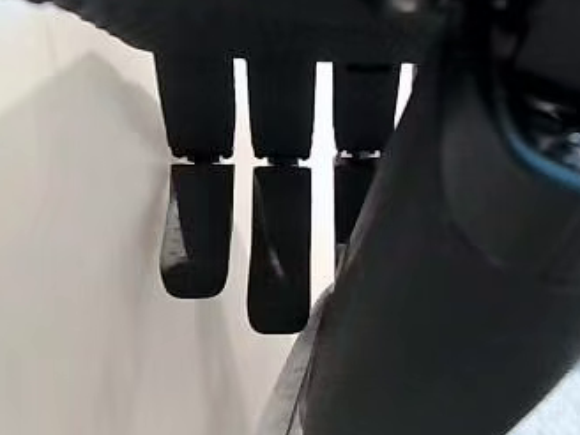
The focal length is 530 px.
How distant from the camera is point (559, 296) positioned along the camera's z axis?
0.199ft

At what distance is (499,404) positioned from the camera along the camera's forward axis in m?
0.08

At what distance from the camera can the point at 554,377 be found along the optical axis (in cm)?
7.1

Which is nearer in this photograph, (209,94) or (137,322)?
(209,94)

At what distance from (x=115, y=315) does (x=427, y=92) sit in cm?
13.9

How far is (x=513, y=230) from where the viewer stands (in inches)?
2.21

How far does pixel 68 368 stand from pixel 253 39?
0.13 meters

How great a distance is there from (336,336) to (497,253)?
0.03 m

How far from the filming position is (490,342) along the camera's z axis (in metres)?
0.07

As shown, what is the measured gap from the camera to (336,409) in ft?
0.30

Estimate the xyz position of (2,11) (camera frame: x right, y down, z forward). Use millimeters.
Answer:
(-78, -56, 157)

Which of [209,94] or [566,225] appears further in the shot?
[209,94]

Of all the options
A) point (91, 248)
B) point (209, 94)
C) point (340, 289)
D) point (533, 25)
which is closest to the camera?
point (533, 25)

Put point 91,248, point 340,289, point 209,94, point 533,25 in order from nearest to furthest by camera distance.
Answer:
point 533,25 → point 340,289 → point 209,94 → point 91,248

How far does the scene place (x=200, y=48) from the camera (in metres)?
0.07

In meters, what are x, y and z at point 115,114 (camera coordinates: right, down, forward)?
(-0.055, -0.033, 0.178)

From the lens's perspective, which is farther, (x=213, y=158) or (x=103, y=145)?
(x=103, y=145)

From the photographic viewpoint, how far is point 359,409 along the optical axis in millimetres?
87

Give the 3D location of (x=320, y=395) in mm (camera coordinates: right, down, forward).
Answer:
(6, 32, 94)

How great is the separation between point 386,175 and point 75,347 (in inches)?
5.01

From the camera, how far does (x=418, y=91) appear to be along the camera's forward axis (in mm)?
62

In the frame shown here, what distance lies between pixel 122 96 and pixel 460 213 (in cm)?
14.6
